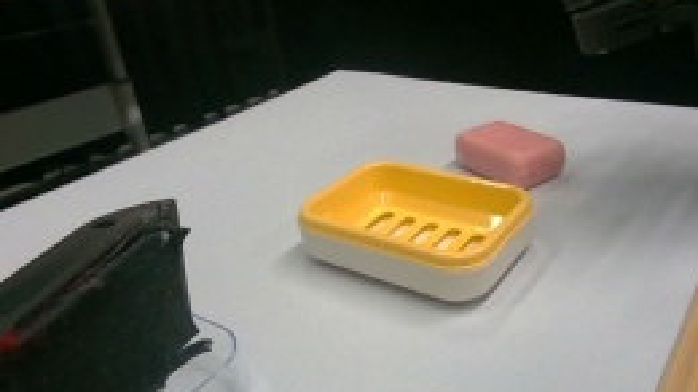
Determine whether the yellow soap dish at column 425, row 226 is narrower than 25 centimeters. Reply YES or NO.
YES
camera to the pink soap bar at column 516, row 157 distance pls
About 42.8 centimeters
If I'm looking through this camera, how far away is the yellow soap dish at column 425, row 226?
About 38.7 centimeters
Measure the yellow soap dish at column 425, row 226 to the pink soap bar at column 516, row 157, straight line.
About 9.3 centimeters
